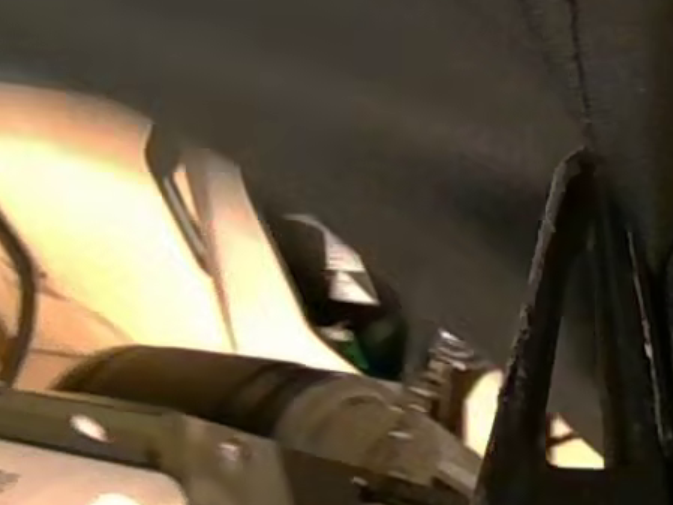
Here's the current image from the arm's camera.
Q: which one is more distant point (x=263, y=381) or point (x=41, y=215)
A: point (x=41, y=215)
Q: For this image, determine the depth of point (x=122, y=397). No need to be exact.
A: 0.52 m
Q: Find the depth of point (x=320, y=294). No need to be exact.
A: 0.86 m
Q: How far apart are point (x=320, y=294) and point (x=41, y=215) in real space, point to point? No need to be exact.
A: 0.80 m
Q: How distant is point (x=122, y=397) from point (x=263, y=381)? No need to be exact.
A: 0.07 m
